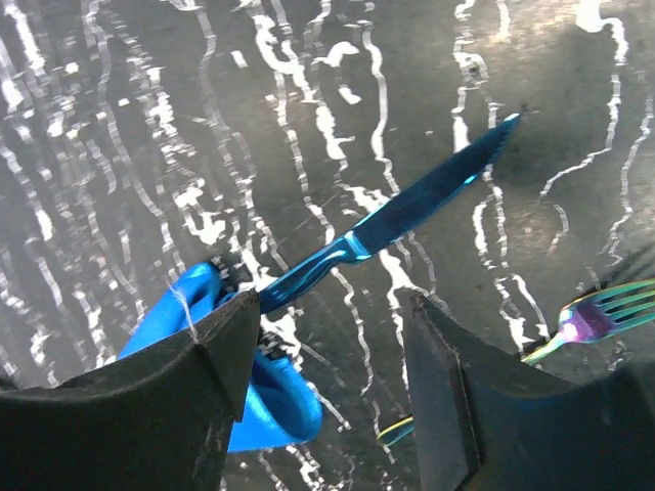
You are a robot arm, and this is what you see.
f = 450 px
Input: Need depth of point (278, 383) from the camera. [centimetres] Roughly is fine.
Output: 32 centimetres
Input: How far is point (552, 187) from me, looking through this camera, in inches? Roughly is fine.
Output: 8 inches
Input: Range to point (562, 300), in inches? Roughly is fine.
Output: 8 inches
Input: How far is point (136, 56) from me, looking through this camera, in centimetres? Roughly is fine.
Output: 28 centimetres
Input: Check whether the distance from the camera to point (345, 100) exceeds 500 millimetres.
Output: No
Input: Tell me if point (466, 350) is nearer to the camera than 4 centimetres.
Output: No
